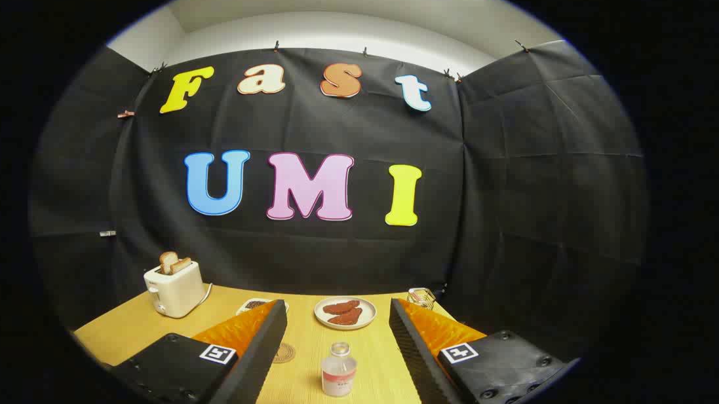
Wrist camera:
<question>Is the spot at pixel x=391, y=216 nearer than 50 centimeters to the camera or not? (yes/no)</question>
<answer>No.</answer>
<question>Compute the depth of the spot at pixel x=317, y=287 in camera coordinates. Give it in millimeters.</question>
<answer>837 millimeters.</answer>
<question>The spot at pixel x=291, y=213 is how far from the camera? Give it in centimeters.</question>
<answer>82.7 centimeters.</answer>
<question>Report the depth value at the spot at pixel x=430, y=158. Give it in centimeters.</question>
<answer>97.7 centimeters.</answer>
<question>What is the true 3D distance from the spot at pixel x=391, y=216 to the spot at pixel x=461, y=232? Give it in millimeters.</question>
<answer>400 millimeters.</answer>
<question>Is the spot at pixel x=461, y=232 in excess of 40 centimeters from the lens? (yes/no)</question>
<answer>Yes.</answer>
